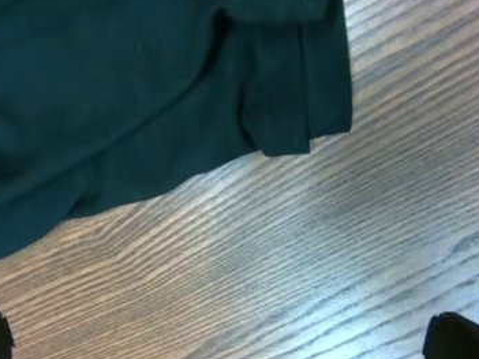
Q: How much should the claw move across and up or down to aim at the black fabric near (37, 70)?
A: 10.1 centimeters left, 2.1 centimeters up
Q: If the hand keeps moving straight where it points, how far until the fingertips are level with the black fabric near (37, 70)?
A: Approx. 17.3 centimeters
